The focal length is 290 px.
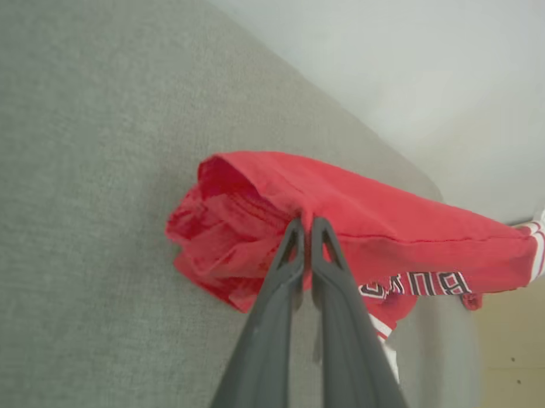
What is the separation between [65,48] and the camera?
0.22m

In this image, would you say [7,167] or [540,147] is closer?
[7,167]

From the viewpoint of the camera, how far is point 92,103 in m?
0.22

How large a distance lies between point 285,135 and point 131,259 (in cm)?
24.0

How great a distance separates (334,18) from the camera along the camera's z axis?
18.35 inches

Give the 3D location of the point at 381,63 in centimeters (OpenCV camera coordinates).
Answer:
(20.5, -26.7, 52.8)

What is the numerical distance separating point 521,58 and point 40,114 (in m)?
0.74

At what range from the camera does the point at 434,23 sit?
463mm

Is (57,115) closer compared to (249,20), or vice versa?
(57,115)

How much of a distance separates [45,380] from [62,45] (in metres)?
0.22

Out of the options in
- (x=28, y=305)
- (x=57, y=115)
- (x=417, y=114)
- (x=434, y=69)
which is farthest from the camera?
(x=417, y=114)

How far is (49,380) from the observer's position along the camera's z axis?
146 mm

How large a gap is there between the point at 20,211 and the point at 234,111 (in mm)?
215

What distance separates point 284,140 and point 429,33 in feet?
1.19

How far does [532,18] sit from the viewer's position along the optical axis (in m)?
0.44

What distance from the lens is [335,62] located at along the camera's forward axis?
529mm

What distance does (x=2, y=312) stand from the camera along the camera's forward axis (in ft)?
0.47

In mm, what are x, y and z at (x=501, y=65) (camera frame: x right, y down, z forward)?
(450, -278, 515)

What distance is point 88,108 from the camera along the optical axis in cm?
21.3

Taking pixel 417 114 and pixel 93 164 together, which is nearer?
pixel 93 164

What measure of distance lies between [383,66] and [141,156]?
495mm

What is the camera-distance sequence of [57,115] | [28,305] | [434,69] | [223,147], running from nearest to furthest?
[28,305] → [57,115] → [223,147] → [434,69]

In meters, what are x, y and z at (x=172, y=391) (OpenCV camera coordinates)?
(-0.064, 0.119, 0.178)
